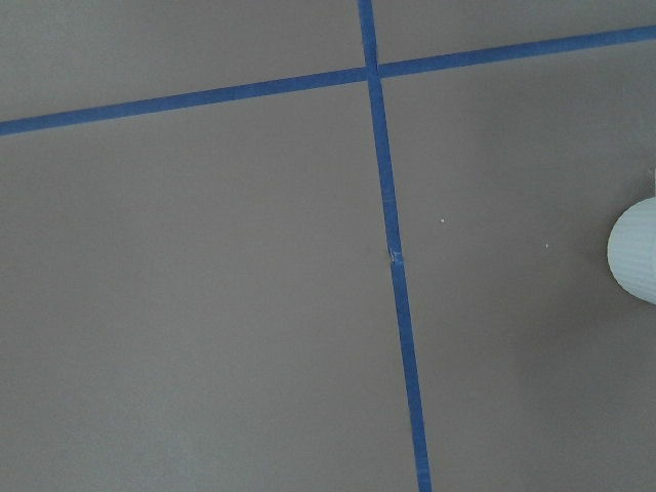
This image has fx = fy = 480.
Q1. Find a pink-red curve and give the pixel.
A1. This photo doesn't show any pink-red curve.

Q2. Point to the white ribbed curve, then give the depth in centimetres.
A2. [636, 251], 31.8cm

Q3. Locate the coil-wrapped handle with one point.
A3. I don't see the coil-wrapped handle anywhere in the frame.

